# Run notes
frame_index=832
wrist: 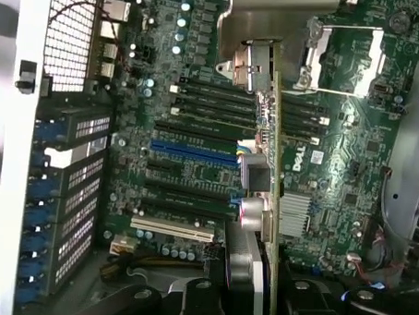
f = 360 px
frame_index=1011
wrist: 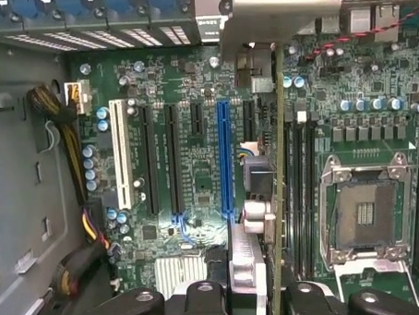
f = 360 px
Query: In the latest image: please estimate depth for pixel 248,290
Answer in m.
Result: The camera is 0.116 m from pixel 248,290.
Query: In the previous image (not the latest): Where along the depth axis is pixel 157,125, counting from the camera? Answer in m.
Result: 0.365 m, roughly.
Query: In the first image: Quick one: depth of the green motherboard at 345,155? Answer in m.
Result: 0.369 m.
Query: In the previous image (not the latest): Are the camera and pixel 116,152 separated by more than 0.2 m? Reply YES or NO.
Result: YES
